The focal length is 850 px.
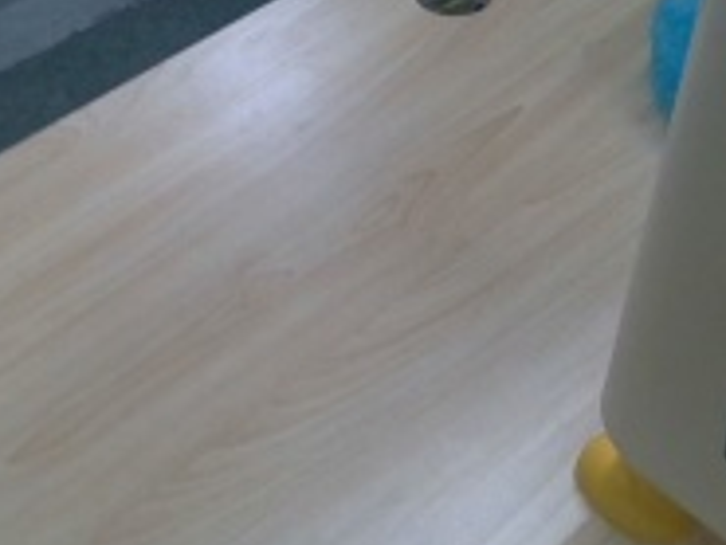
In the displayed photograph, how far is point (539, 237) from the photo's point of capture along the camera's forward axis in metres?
0.429

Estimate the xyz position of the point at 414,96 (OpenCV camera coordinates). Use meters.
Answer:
(0.028, -0.102, 0.499)

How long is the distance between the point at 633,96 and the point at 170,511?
33.9 cm

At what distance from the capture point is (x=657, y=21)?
1.543 feet

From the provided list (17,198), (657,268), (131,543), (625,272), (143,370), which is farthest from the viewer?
(17,198)

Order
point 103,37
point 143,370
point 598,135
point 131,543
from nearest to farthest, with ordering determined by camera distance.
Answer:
point 131,543, point 143,370, point 598,135, point 103,37

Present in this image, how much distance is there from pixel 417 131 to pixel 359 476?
210 millimetres

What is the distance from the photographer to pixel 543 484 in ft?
1.133

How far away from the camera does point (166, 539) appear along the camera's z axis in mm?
328

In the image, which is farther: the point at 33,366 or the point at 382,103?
the point at 382,103

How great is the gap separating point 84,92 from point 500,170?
1.141 meters

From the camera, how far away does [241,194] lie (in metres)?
0.448

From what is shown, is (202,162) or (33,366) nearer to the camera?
(33,366)

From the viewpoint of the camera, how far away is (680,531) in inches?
12.80

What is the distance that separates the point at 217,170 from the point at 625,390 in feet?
0.887

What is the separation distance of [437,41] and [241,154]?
0.152 m

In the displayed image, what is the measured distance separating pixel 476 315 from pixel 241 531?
0.145 metres

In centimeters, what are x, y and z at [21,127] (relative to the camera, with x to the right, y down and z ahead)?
(-57.4, -24.5, 137.0)

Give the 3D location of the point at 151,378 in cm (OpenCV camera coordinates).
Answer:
(-9.6, 4.8, 37.5)

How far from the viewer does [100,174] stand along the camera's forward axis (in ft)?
1.506

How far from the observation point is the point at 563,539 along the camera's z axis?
0.331 m

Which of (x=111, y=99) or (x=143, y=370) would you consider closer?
(x=143, y=370)

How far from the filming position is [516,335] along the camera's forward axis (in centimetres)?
39.1
